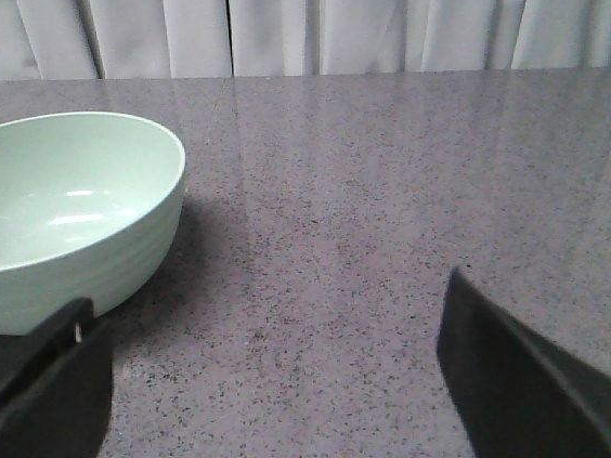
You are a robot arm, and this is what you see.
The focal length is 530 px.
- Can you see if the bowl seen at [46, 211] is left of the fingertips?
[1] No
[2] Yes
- 2
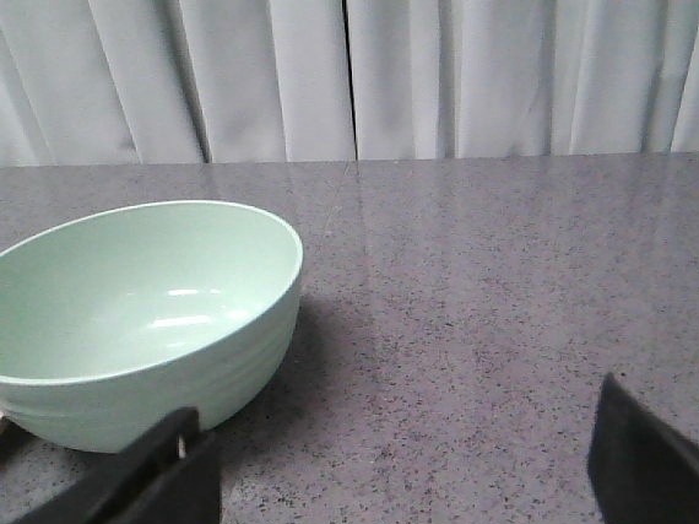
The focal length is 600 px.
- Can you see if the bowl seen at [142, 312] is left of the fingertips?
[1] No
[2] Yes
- 2
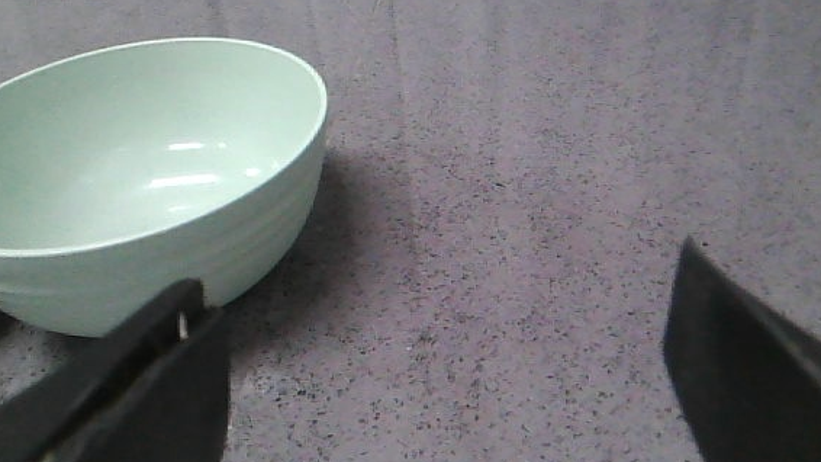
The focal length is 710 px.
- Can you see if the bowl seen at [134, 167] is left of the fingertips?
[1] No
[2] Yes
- 2
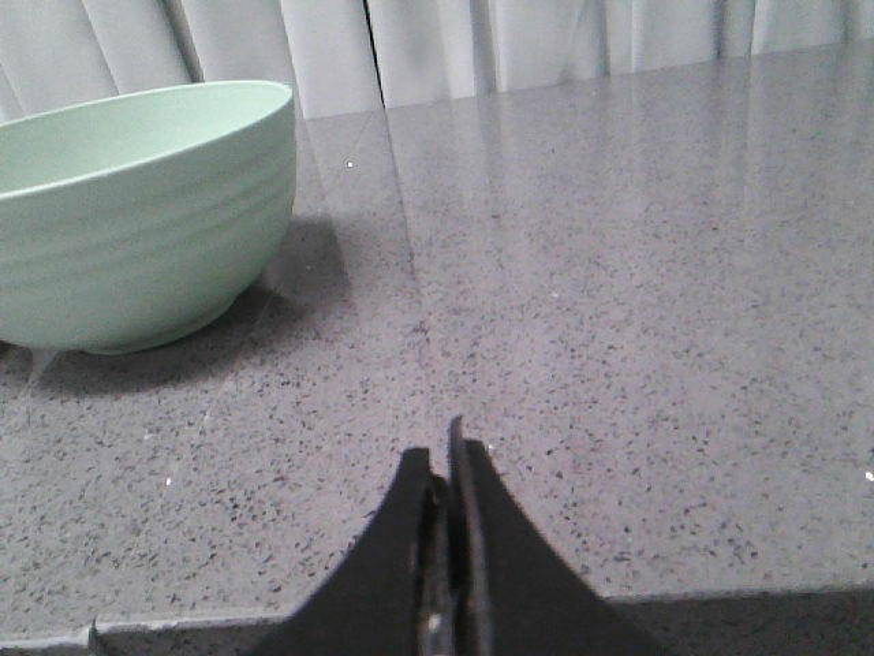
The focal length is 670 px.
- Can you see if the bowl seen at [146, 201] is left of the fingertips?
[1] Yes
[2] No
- 1
